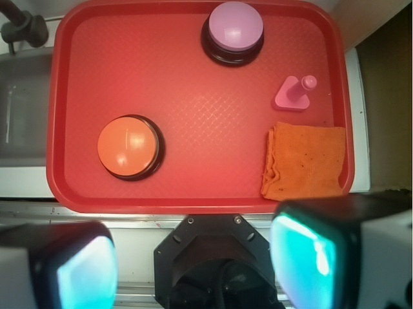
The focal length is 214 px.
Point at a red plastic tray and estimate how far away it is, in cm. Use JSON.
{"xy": [188, 193], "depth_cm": 28.4}
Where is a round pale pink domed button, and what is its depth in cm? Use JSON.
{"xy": [233, 27], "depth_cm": 26.3}
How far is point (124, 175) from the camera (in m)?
0.250
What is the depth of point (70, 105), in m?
0.289
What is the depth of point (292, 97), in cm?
28.2
